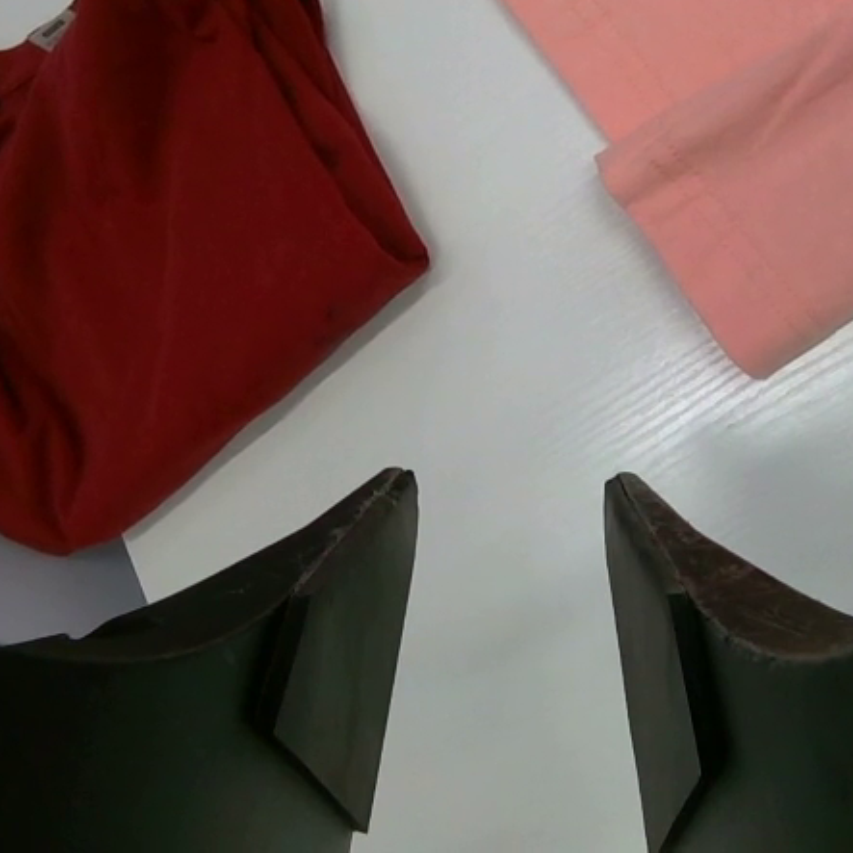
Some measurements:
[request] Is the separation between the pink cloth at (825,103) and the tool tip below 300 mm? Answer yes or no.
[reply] yes
